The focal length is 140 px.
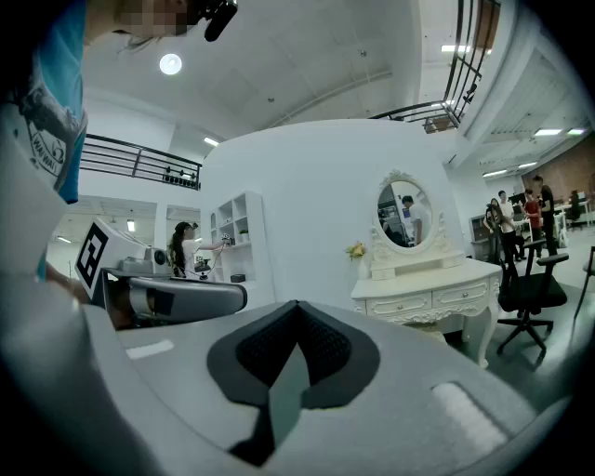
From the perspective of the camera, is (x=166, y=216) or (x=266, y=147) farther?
(x=166, y=216)

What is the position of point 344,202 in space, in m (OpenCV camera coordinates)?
(0.424, -0.305, 1.244)

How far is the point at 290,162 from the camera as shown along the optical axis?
156.1cm

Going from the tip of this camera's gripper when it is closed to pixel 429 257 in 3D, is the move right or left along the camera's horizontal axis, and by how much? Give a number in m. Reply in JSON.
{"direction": "right", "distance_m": 1.000}

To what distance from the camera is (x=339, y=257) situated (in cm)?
125.9

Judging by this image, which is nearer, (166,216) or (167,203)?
(167,203)

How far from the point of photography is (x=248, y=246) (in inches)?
70.68

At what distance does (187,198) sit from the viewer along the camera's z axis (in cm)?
254.4

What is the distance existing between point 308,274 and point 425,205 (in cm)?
124.4

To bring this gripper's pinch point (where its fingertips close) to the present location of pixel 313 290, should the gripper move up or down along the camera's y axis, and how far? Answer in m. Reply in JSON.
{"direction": "down", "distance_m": 0.514}

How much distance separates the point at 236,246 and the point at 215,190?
1.44 meters

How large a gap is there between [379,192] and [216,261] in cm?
226.8

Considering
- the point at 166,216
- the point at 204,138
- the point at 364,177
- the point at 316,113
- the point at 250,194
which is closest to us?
the point at 364,177

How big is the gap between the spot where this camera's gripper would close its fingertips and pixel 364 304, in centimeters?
87.1

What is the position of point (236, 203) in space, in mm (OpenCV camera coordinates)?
(-791, -414, 1707)

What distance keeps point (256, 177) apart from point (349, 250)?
5.095 ft

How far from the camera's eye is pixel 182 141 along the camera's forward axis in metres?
2.96

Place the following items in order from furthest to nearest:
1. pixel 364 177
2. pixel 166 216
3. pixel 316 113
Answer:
pixel 316 113
pixel 166 216
pixel 364 177

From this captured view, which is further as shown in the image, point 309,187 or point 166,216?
point 166,216

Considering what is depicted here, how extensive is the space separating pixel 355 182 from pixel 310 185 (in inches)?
17.95

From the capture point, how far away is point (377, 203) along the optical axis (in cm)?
109.7

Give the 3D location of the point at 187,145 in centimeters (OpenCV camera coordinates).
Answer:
(-326.9, -265.3, 310.3)

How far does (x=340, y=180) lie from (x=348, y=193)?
0.495 feet

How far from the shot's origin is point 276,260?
1.63 meters

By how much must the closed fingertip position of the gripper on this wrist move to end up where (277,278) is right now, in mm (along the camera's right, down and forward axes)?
(-239, 459, 1517)

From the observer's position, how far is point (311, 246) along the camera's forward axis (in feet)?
4.62

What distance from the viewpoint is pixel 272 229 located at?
1669 millimetres
